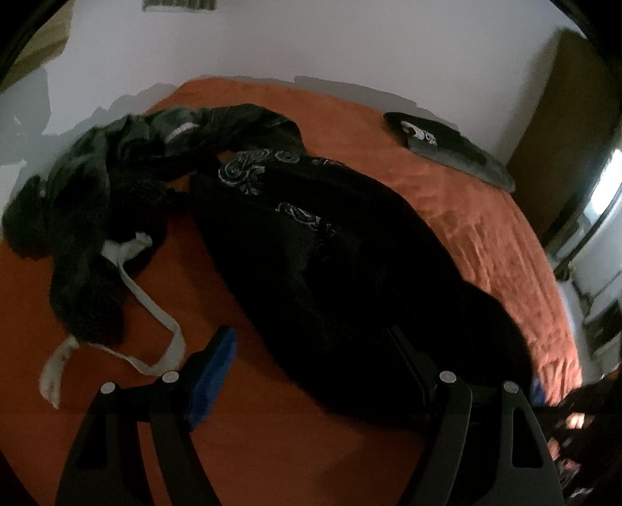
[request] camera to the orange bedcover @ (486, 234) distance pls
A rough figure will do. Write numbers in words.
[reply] four hundred thirty-six millimetres
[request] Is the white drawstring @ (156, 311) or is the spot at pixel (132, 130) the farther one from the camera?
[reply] the spot at pixel (132, 130)
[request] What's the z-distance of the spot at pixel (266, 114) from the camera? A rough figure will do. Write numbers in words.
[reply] four hundred thirty-five millimetres
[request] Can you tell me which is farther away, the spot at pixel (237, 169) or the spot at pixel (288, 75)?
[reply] the spot at pixel (288, 75)
